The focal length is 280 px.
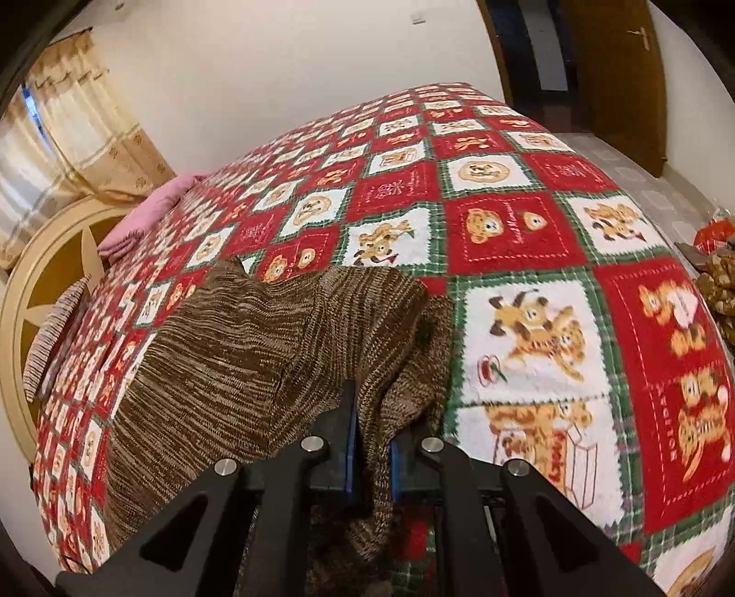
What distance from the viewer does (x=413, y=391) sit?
97 millimetres

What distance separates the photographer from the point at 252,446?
11.2 cm

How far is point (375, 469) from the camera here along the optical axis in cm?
8.3

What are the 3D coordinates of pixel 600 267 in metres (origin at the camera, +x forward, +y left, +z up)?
(0.129, -0.141, 0.030)

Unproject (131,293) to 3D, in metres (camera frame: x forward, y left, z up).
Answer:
(0.500, 0.579, 0.056)

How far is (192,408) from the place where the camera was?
12.7cm

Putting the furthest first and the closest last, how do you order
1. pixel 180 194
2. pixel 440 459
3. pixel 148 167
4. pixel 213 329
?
pixel 148 167 > pixel 180 194 > pixel 213 329 > pixel 440 459

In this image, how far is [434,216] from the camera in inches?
8.27

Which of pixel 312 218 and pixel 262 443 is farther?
pixel 312 218

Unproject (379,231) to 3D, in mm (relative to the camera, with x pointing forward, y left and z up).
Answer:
(222, -7, 69)

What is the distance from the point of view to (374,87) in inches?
56.82

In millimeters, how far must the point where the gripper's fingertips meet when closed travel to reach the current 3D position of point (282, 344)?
49

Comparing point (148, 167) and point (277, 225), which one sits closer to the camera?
point (277, 225)

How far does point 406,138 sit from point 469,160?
158 millimetres

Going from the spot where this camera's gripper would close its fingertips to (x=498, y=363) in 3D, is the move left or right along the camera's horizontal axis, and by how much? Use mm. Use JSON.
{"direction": "right", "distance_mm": 59}

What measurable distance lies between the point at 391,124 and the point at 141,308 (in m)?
0.566

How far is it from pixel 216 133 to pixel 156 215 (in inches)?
41.11

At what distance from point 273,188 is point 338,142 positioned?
0.605ft

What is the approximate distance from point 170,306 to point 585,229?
0.458m

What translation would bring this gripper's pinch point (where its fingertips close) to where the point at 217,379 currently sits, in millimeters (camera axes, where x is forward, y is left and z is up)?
(5, 84, 2)

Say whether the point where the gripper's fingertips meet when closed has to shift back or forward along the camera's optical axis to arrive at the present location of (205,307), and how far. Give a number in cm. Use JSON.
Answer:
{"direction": "forward", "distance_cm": 4.0}

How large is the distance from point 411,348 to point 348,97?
2.054m

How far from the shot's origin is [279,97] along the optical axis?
1446 millimetres

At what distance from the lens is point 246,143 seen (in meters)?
1.661

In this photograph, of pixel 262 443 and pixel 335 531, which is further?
pixel 262 443

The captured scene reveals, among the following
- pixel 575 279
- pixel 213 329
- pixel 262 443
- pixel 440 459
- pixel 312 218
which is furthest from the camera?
pixel 312 218

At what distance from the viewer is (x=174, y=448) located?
0.116m
